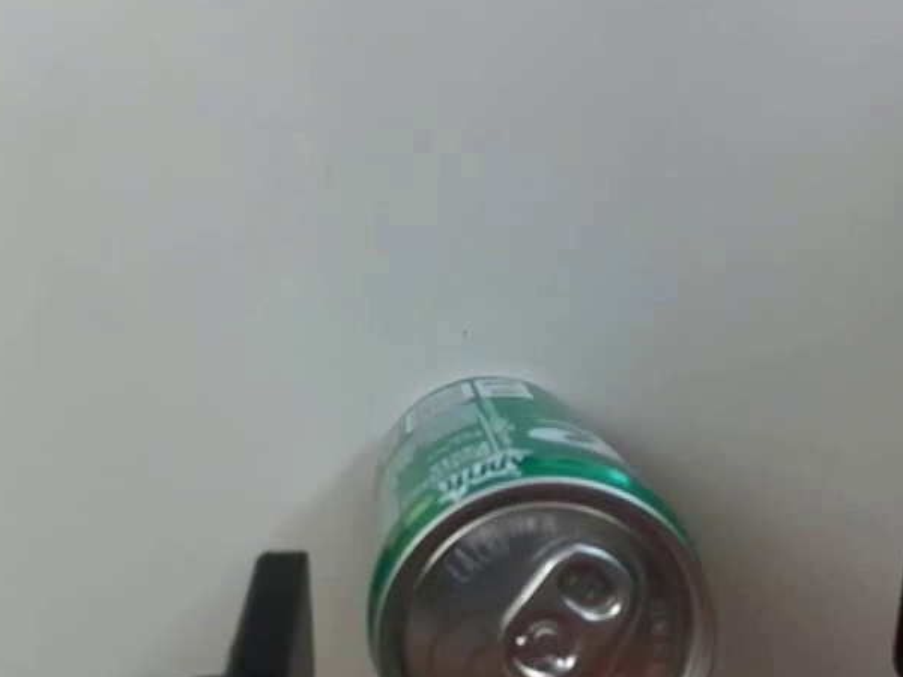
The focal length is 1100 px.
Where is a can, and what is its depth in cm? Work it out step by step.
Position in the image: (540, 607)
Edge pixels: (370, 585), (702, 585)
Size in pixels = 702 - 370 = 332 px
Actual size ≈ 5.5 cm
Distance = focal length × actual size / size in pixels = 1100 × 5.5 / 332 = 18.2 cm
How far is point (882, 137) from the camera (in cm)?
25.1
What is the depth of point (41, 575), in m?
0.273
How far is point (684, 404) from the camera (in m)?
0.265
